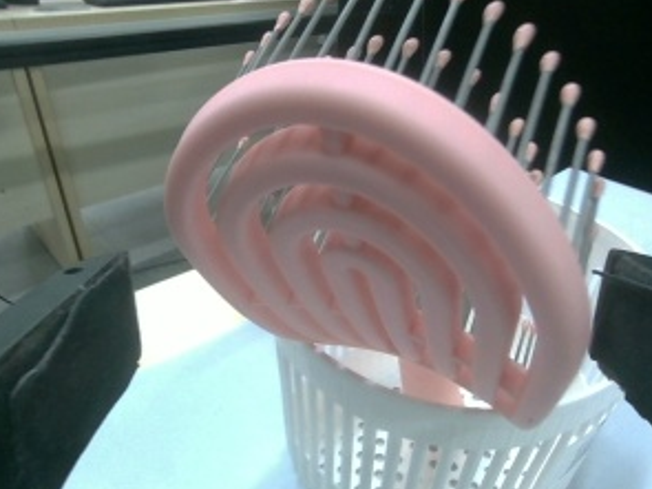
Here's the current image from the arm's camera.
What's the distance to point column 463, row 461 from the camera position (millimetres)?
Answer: The depth is 148 millimetres.
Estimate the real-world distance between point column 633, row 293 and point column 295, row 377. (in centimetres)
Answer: Somewhere around 11.5 centimetres.
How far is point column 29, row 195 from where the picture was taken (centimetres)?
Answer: I'd say 119.3 centimetres.
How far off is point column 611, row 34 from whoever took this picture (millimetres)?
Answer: Its depth is about 952 millimetres.
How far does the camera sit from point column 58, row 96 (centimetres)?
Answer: It's roughly 115.1 centimetres from the lens.
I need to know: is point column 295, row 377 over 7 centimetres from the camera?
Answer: Yes
